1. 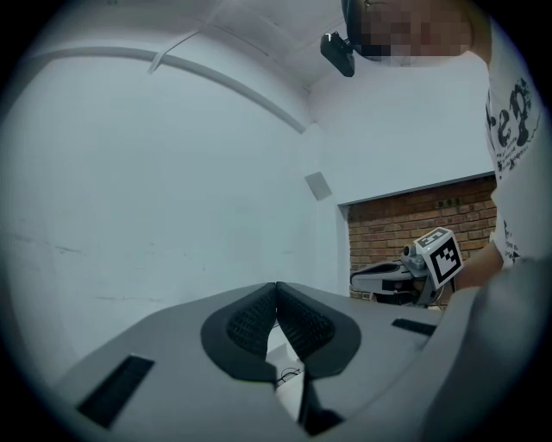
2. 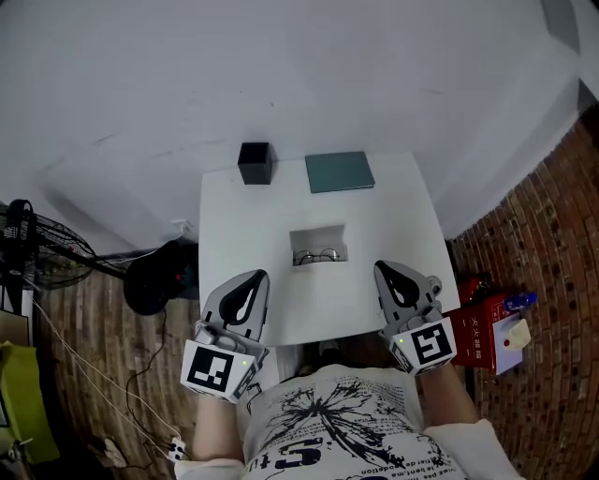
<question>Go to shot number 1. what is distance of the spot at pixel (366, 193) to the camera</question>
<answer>855 mm</answer>
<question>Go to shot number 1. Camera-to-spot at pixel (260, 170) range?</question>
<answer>744 mm</answer>
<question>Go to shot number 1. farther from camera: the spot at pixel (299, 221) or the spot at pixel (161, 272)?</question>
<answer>The spot at pixel (299, 221)</answer>
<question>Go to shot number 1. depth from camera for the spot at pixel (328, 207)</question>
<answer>1040 mm</answer>
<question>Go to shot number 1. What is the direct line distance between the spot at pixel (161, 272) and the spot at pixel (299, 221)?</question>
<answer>820 mm</answer>
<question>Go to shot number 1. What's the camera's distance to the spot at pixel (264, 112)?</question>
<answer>837 mm</answer>
